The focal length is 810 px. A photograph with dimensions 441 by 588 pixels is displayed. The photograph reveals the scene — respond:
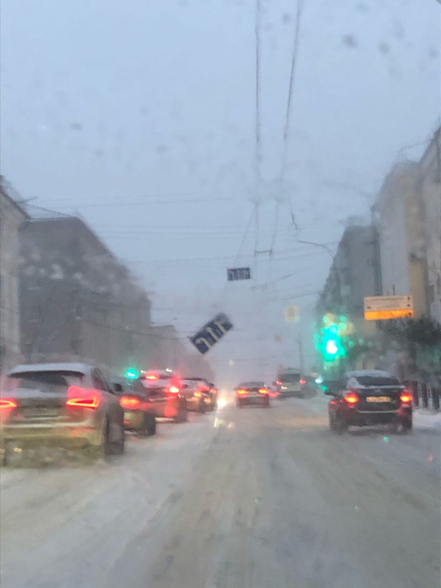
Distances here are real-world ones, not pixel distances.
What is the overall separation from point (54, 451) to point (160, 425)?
10.5 meters

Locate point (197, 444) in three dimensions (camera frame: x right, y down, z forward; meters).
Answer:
(-0.50, 3.30, 17.72)

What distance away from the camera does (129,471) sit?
12.7m

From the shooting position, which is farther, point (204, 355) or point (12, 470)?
point (204, 355)

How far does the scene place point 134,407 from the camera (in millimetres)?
19422

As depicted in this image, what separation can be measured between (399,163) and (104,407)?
41.9 meters

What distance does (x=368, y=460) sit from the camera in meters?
13.7

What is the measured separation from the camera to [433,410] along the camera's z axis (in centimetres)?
2767

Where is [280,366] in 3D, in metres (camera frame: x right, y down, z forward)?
(5.72, 6.95, 77.31)

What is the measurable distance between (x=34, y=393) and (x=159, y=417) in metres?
13.4

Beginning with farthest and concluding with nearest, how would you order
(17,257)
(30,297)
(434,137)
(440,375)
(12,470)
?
(30,297) → (17,257) → (434,137) → (440,375) → (12,470)

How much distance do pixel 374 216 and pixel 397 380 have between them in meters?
40.9

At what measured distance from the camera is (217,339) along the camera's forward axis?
126 ft

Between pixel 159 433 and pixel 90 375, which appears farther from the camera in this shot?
pixel 159 433

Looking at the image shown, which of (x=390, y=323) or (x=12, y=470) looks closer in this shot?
(x=12, y=470)

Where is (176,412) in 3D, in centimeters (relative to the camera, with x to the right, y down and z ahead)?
(-147, 393, 2681)

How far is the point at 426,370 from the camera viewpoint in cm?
3734

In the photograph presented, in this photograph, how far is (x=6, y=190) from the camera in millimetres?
45406

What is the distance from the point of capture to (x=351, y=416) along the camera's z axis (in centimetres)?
1956

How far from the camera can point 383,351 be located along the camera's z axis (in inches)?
2093

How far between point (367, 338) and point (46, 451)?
4772 centimetres

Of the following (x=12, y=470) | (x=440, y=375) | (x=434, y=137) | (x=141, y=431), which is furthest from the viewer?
(x=434, y=137)

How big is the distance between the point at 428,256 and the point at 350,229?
21.6 meters
